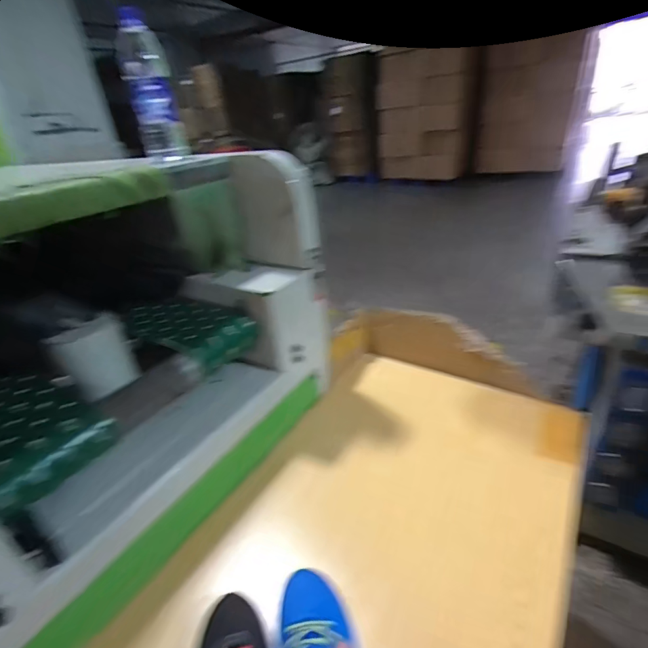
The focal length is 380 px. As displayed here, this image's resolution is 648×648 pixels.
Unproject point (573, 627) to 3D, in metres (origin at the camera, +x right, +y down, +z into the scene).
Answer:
(0.651, 0.792, 1.000)

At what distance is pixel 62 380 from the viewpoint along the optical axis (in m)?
0.581

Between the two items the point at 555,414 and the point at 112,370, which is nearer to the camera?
the point at 112,370

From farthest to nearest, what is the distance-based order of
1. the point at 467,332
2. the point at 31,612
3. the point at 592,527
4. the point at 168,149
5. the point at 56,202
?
the point at 592,527, the point at 467,332, the point at 168,149, the point at 56,202, the point at 31,612

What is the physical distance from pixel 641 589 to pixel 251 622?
1.308 meters

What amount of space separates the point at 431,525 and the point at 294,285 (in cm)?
44.5

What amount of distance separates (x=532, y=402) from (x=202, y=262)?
2.322 feet

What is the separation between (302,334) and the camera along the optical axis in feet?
2.348

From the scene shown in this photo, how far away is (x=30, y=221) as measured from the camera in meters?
0.466

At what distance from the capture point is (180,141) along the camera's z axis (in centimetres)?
69.7

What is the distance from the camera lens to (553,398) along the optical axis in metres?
1.827

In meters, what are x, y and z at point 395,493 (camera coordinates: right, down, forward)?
(0.120, 0.286, 0.643)

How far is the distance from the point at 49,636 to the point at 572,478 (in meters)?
0.724

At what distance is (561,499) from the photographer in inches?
22.42

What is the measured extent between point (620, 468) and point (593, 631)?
41.7cm

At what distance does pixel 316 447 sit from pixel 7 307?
0.629 meters

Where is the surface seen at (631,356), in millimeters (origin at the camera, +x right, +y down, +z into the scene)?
(796, 84, 993)

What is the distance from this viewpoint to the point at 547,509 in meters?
0.560

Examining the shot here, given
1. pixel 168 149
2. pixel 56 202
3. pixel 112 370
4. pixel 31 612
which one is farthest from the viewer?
pixel 168 149

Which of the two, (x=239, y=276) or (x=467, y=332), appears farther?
(x=467, y=332)

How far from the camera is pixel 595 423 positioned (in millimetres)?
1106

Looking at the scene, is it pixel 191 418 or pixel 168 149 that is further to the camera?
pixel 168 149

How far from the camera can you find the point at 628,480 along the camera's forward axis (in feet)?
3.323
